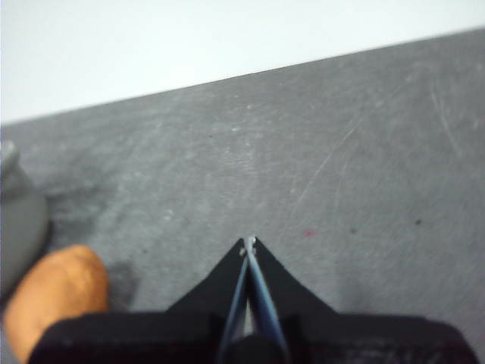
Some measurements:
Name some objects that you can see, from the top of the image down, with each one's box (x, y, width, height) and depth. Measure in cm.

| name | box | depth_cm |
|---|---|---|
| gray pot | [0, 141, 48, 159] | 33.4 |
| orange sweet potato | [4, 245, 104, 118] | 24.9 |

